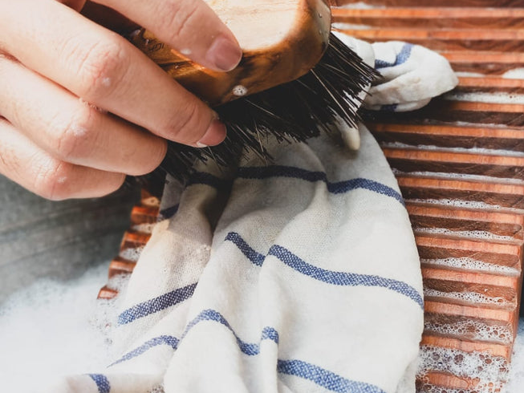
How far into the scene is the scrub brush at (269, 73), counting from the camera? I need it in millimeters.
374 millimeters.

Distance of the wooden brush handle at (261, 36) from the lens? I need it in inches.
14.6 inches.

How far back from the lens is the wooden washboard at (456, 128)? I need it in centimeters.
45.0 centimeters.

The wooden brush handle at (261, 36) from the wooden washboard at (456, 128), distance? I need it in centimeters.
11.4 centimeters.

